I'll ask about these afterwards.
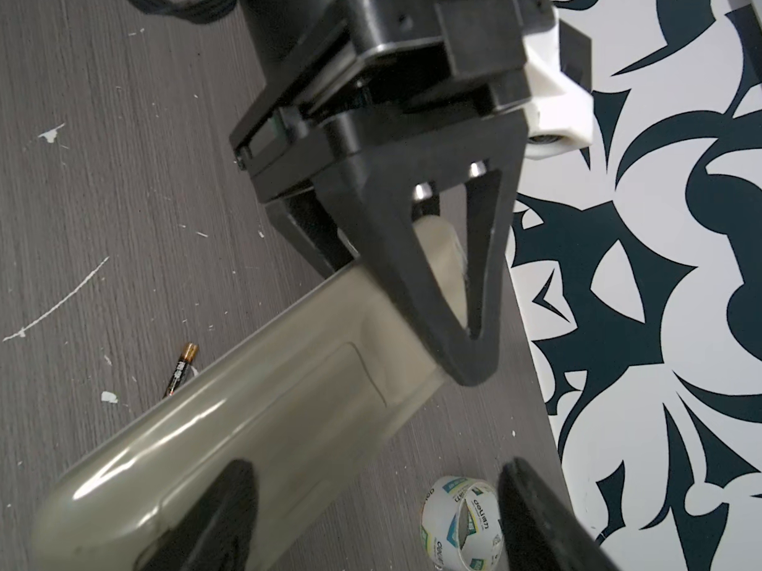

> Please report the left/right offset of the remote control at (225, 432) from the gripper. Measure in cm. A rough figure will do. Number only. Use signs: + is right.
-3
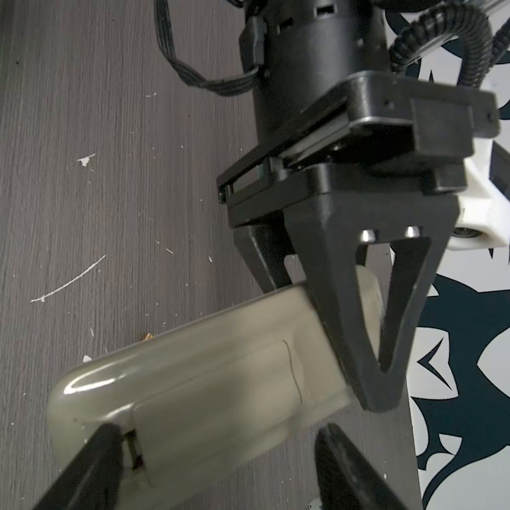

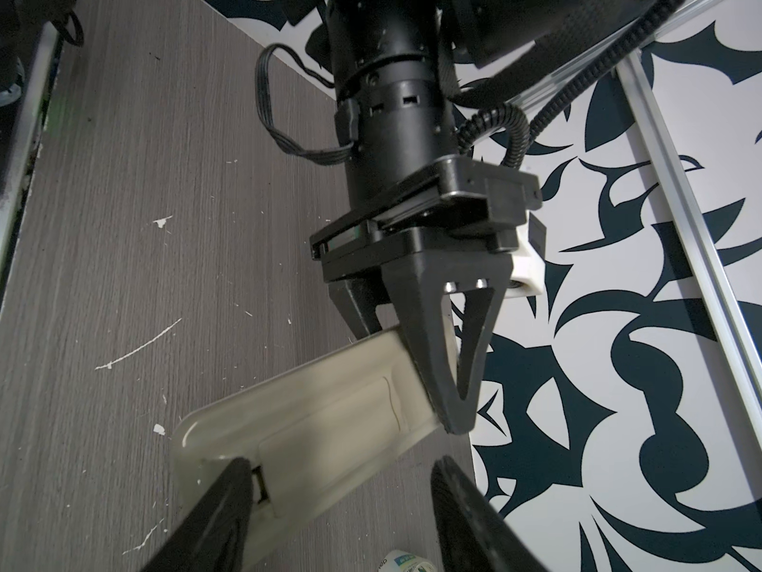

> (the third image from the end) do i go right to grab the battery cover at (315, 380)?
no
